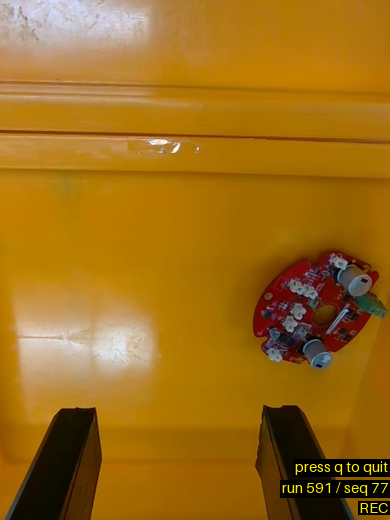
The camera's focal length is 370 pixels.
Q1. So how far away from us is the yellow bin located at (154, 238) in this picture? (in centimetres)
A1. 24.1

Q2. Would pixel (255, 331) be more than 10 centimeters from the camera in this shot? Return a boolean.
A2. True

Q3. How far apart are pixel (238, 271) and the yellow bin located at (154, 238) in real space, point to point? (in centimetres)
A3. 6.2

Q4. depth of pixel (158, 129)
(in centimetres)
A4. 15.3

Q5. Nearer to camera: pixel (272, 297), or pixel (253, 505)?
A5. pixel (272, 297)

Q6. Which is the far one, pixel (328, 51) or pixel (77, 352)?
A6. pixel (77, 352)

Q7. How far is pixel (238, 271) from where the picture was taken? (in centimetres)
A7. 25.4

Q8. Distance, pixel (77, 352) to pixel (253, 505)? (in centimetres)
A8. 19.5

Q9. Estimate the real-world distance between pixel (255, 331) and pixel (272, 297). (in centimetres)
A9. 2.9

